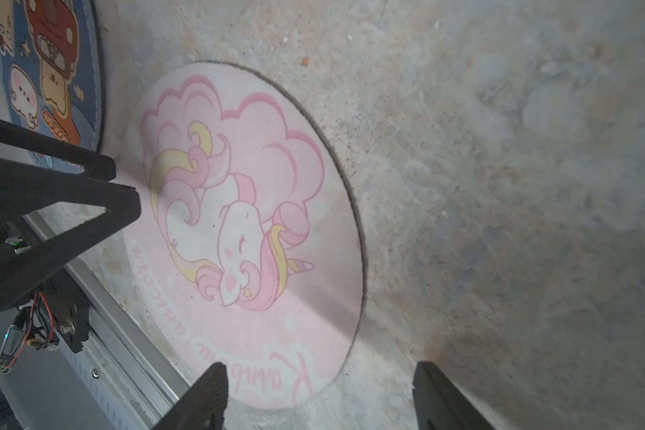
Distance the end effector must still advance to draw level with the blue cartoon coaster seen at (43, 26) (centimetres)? About 17.1 centimetres
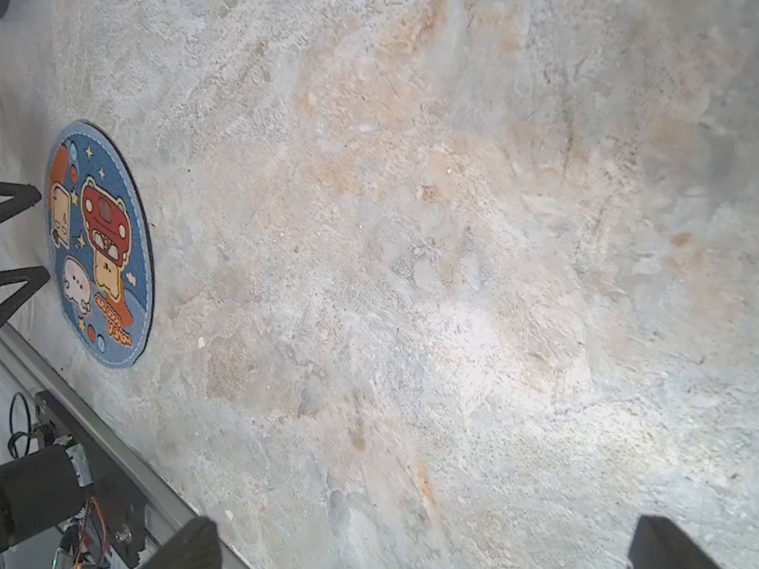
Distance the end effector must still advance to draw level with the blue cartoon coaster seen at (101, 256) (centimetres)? About 28.6 centimetres
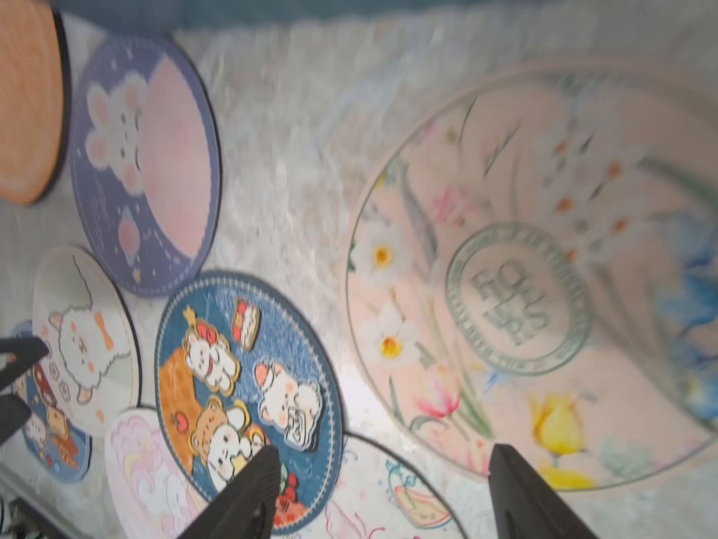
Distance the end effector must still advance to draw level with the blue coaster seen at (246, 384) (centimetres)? About 10.1 centimetres
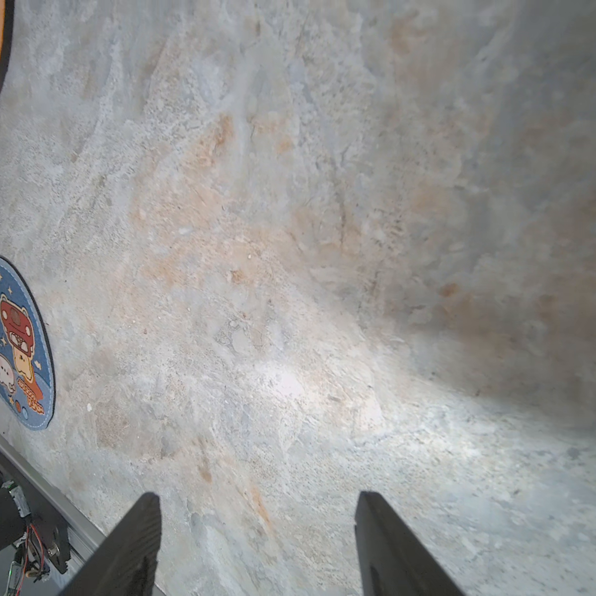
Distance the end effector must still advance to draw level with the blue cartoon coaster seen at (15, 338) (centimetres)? About 24.4 centimetres
